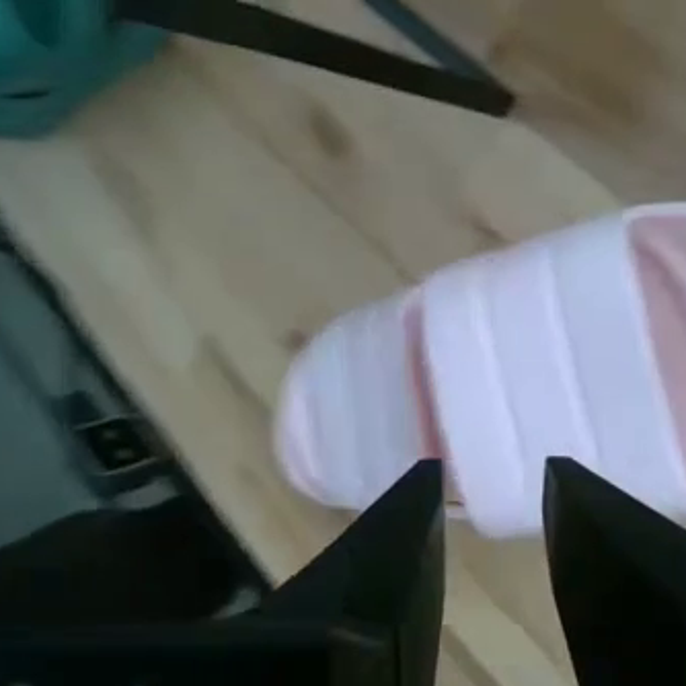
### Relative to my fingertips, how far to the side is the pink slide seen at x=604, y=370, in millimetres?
right 38

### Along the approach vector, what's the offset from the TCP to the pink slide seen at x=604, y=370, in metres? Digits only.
0.087

